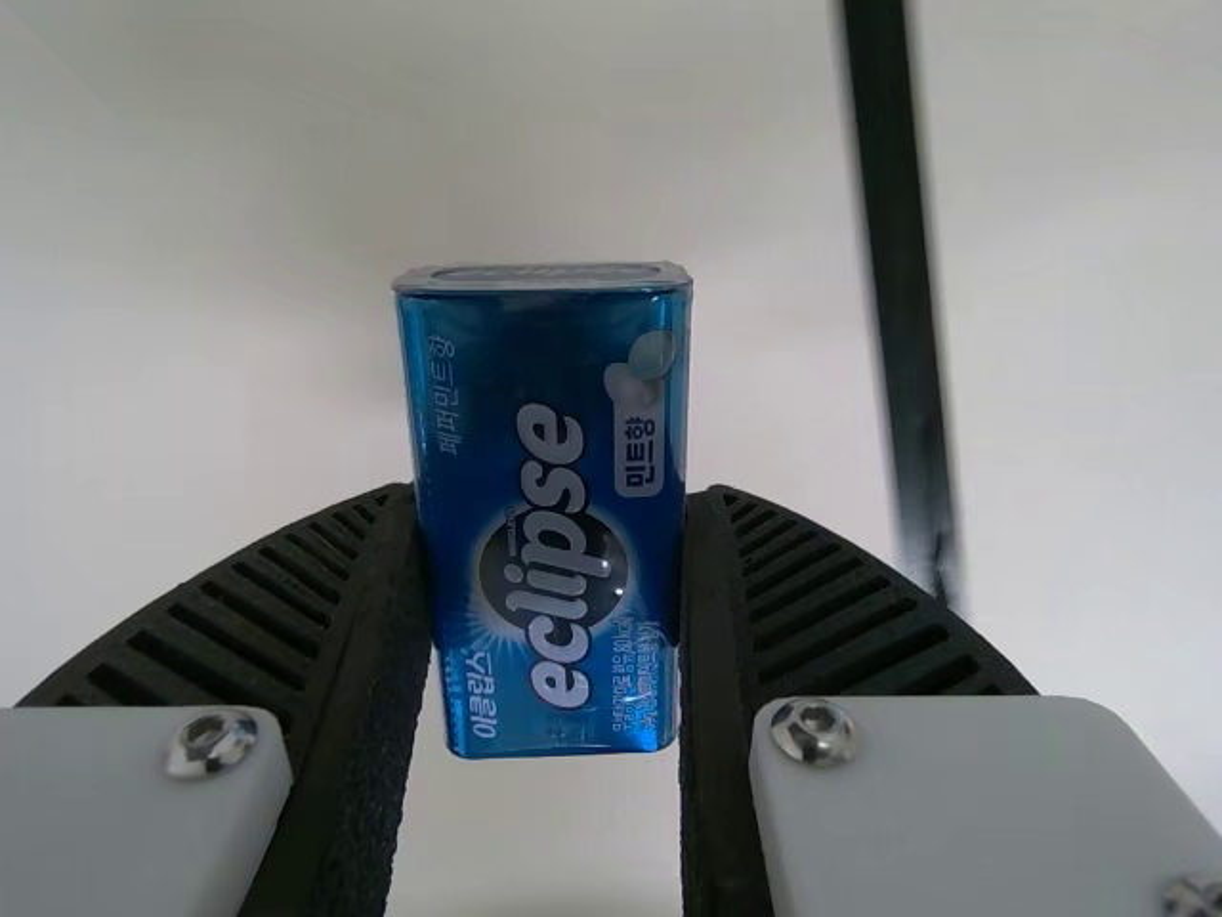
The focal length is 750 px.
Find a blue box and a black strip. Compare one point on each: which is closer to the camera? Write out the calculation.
Blue box: at (545, 367), depth ≈ 9.5 cm
Black strip: at (875, 37), depth ≈ 17.9 cm
Compare the depths: 9.5 < 17.9
Closer to the camera: blue box
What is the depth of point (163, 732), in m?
0.06
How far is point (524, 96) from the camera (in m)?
0.18
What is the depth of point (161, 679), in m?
0.07
